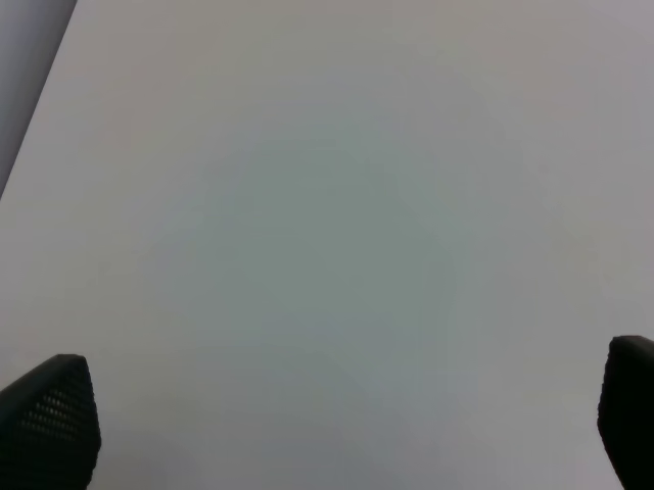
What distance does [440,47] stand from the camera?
0.519 meters

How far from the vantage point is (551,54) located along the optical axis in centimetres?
50.8

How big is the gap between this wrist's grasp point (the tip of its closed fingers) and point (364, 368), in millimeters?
261

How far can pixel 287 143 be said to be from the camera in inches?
18.62

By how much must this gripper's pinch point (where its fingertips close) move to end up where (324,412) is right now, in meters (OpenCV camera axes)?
(-0.007, 0.069, 0.243)

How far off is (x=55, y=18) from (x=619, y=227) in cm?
50.2

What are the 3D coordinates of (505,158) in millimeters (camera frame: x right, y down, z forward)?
(127, -63, 455)

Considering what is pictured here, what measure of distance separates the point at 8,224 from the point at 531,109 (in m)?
0.393

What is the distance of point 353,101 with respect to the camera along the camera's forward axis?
49.2 cm

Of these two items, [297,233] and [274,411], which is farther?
[297,233]

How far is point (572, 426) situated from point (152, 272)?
0.906 feet

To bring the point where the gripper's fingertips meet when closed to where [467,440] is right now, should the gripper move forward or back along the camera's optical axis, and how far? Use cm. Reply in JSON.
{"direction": "forward", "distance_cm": 23.1}

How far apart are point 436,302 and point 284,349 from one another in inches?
3.97

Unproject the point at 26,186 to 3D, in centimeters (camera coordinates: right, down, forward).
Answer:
(-22.3, -4.4, 46.2)

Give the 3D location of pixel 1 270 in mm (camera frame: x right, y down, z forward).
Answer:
(-222, 16, 425)

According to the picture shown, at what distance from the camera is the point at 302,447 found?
354 mm

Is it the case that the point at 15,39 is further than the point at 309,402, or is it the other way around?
the point at 15,39

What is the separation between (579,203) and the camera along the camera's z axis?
0.431m

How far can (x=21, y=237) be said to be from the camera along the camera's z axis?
0.439m

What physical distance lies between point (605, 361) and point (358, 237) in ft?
0.559

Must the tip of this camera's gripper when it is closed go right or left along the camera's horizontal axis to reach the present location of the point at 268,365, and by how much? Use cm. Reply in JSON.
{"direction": "left", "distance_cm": 4.1}

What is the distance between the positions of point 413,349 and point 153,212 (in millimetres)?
207

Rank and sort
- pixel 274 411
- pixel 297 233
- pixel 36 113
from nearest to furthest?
pixel 274 411 → pixel 297 233 → pixel 36 113

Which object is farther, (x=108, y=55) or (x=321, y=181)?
(x=108, y=55)

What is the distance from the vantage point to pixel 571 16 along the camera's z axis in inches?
20.90

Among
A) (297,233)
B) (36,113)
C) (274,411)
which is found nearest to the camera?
(274,411)

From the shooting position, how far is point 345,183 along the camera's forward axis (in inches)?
17.72
